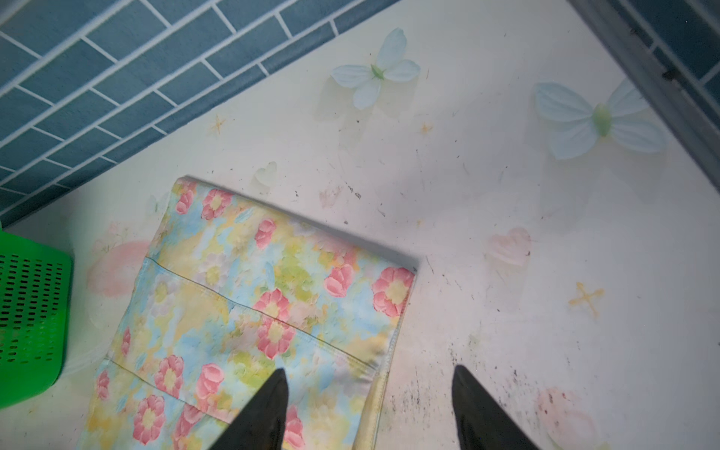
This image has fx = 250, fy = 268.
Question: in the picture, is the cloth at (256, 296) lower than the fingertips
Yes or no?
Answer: No

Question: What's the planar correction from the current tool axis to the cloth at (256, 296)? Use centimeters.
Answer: 12.6 centimeters left, then 10.8 centimeters down

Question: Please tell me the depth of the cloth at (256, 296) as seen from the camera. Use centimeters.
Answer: Approximately 30.0 centimeters

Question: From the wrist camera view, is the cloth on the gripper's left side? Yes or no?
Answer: Yes

